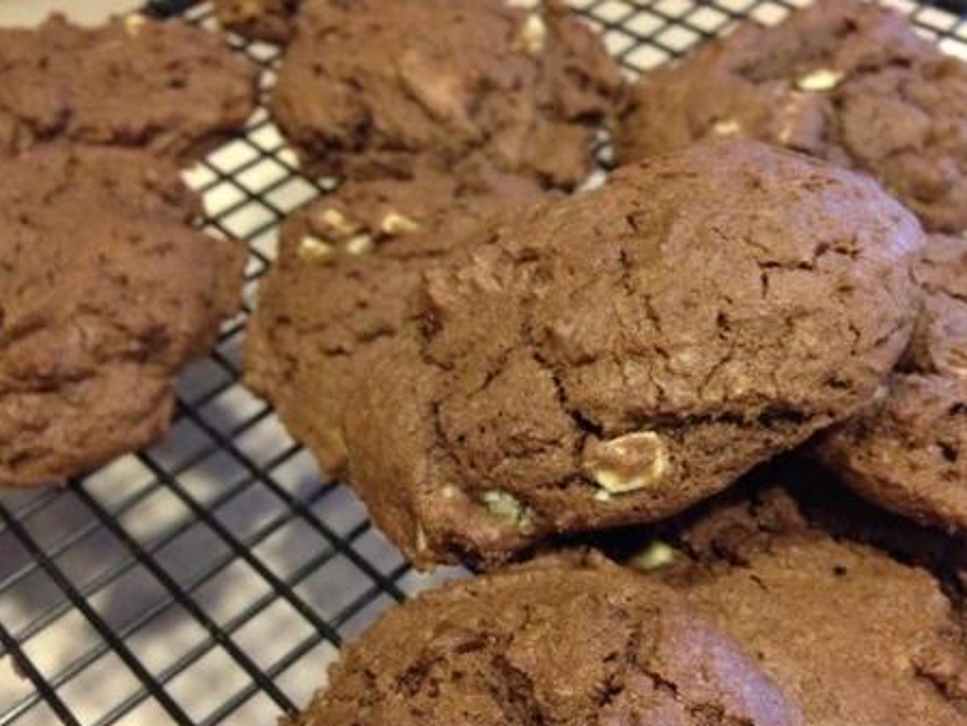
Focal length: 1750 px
Query: What is the distance between the camera and the cookie at <629, 352>? (in inches) Round it. Tell me briefly.
Result: About 8 inches from the camera.
Query: Give the depth of the white chocolate chip at <627, 462> relative to the camera. (in inches) Round it. Tell me briefly.
Result: Depth: 8 inches.
Query: How long is the cookie at <629, 352> at its longest point? (in inches) Round it. Tell me briefly.
Result: Around 3 inches long.
